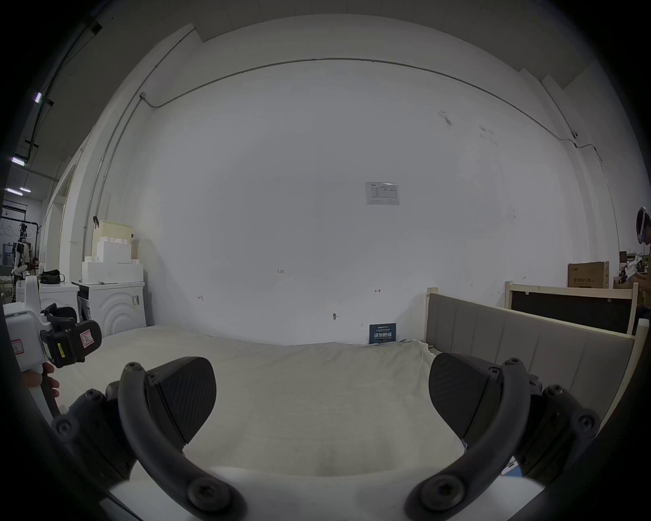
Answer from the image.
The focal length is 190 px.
Compare the point at <432, 310> with the point at <362, 215>: which one is closer to the camera?
Answer: the point at <432, 310>
At what distance from the camera does the point at <309, 412> appear?
Answer: 49.0cm
Quick one: the point at <263, 364> or the point at <253, 324>, which is farther out from the camera?
Answer: the point at <253, 324>
How far back from the lens is the point at <442, 154>?
Answer: 118.0cm
Tell me how far into the scene the point at <487, 297> sits, measured from the camera.
Answer: 111.8cm
Tell me how far it is between the point at <263, 364> and the point at <442, 154>.
Answer: 183.7cm
